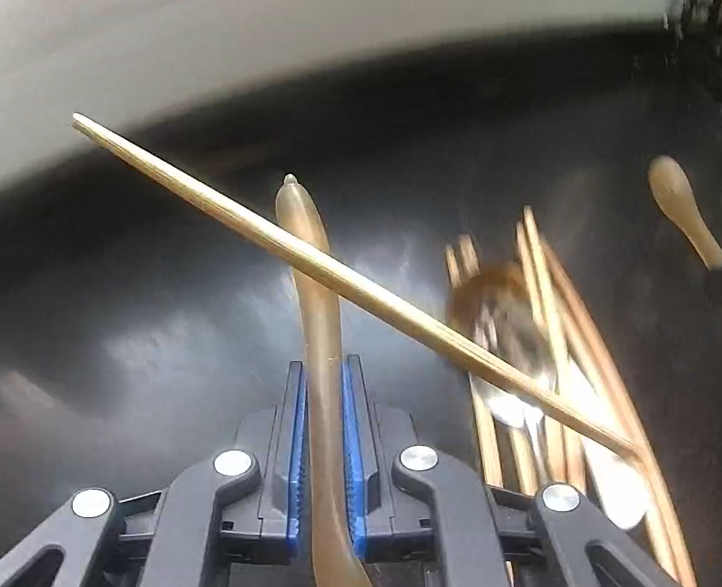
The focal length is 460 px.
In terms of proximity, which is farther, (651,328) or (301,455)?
(651,328)

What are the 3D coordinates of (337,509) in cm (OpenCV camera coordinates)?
(-0.5, 5.7, 11.2)

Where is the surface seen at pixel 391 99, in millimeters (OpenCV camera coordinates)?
(22, -126, 281)

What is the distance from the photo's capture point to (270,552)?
66mm

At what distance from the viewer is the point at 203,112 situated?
0.800 feet

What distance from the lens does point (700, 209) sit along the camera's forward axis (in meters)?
0.25

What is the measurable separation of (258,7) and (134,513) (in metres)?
0.24

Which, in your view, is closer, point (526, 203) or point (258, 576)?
point (258, 576)

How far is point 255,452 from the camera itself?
0.09 m

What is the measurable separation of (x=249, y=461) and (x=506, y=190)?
8.96 inches

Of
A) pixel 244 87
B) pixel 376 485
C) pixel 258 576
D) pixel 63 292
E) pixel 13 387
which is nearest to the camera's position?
pixel 376 485

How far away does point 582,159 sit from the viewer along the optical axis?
27.3 centimetres

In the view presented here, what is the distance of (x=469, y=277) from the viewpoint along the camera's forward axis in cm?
22.4

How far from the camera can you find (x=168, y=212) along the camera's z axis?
0.25 metres

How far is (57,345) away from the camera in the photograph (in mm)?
206

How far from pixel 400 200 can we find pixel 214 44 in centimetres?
13.8

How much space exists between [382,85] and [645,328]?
214 mm

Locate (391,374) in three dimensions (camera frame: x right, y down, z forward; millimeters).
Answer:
(14, 36, 201)

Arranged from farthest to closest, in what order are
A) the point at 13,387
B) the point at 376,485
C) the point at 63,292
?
the point at 63,292
the point at 13,387
the point at 376,485

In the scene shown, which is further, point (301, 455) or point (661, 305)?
point (661, 305)

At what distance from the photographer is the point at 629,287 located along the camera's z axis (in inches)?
8.70

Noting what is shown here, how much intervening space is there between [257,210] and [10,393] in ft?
0.58

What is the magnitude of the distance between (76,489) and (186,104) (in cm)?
21.8
